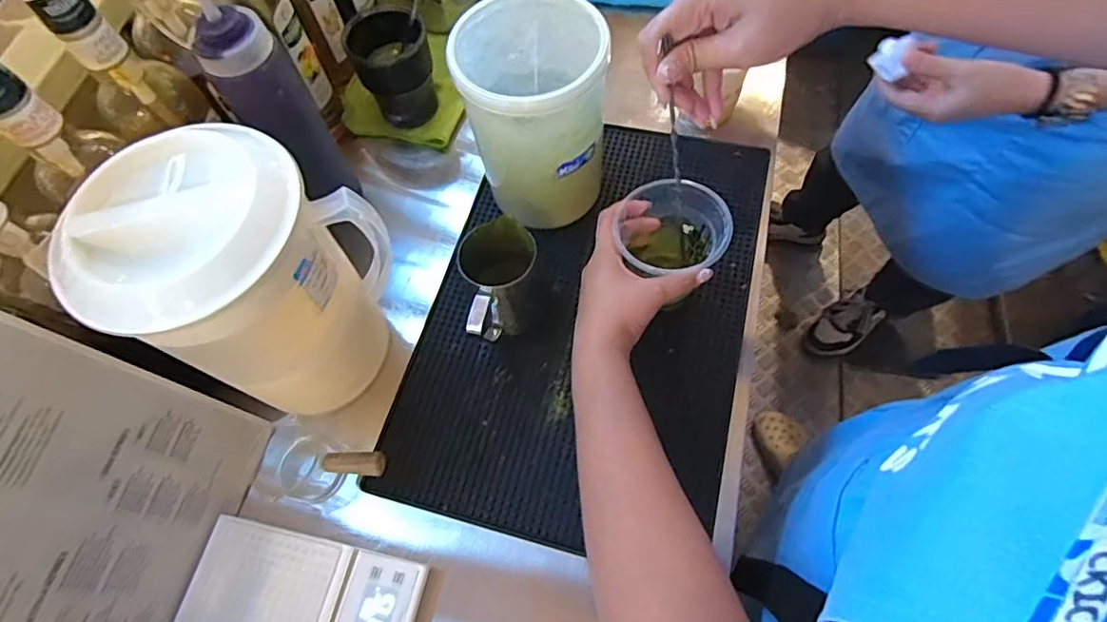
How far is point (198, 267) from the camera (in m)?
0.389
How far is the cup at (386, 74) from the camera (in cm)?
66.0
